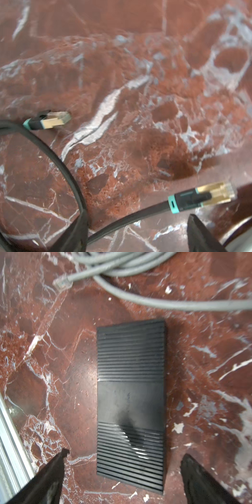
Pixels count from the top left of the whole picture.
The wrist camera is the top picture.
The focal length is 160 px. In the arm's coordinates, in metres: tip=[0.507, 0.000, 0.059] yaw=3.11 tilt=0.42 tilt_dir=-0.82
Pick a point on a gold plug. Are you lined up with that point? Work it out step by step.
Gold plug: pixel (215, 192)
Spot straight below the gripper: (152, 185)
Gap right in the image ≈ 0.046 m
Gap up in the image ≈ 0.012 m, after correcting for the viewing angle (in raw pixels, the point is below the landing spot)
Image right, in the arm's axes = (cos(yaw), sin(yaw)) = (cos(3.11), sin(3.11)) = (-1.000, 0.032)
Image up, in the arm's axes = (-sin(yaw), cos(yaw)) = (-0.032, -1.000)
Move = gap right × image right + gap up × image up = 0.046 × (-1.000, 0.032) + 0.012 × (-0.032, -1.000) = (-0.046, -0.011) m
New position = tip + move = (0.507, 0.000) + (-0.046, -0.011) = (0.461, -0.011) m
Distance to move = √((-0.046)² + (-0.011)²) = 0.047 m
Lined up (within 0.02 m)? 0.047 ≥ 0.02, so no
